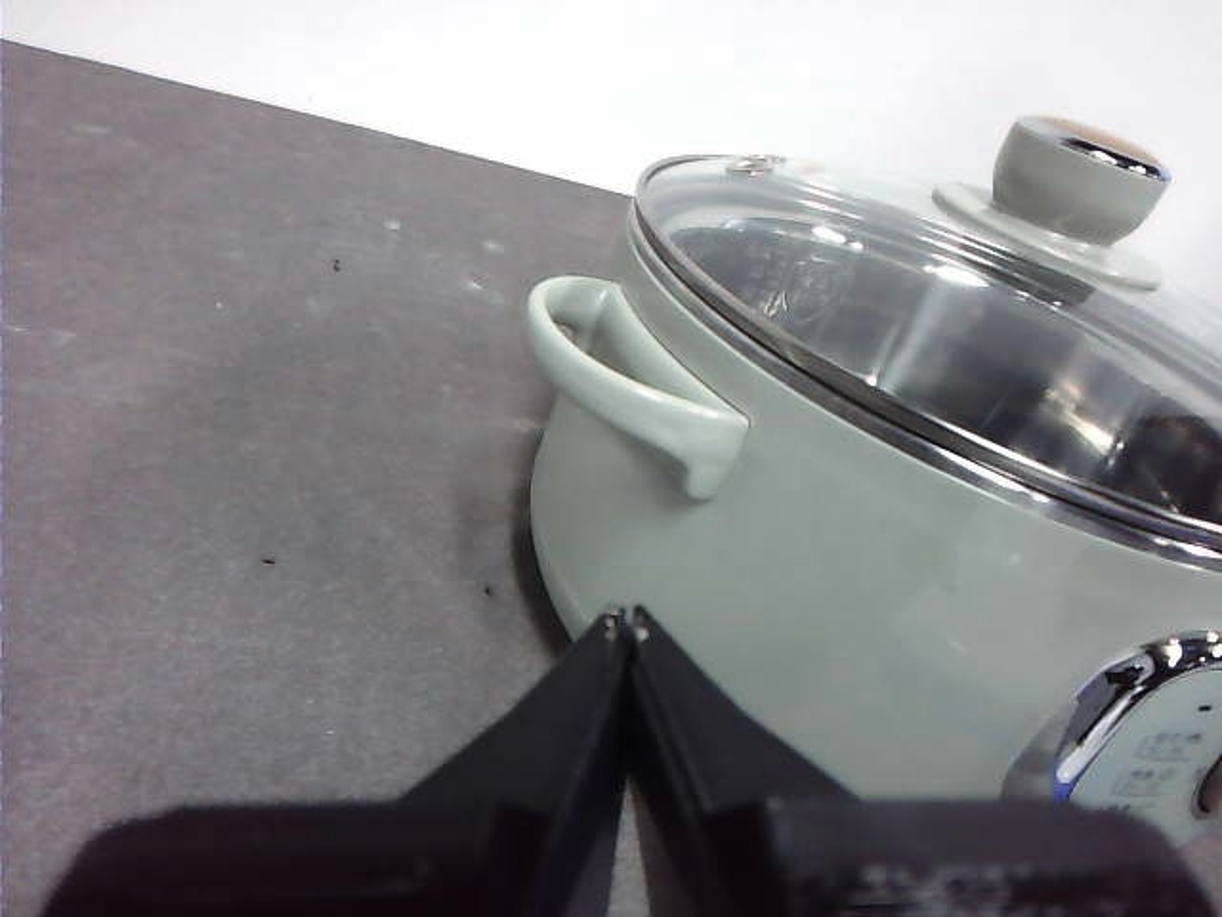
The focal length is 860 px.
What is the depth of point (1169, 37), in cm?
77.6
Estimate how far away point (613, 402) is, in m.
0.219
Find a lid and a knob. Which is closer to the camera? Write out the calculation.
Lid: at (961, 272), depth ≈ 33.0 cm
Knob: at (1066, 176), depth ≈ 28.7 cm
Compare the depths: 28.7 < 33.0
Closer: knob
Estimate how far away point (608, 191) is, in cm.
74.1
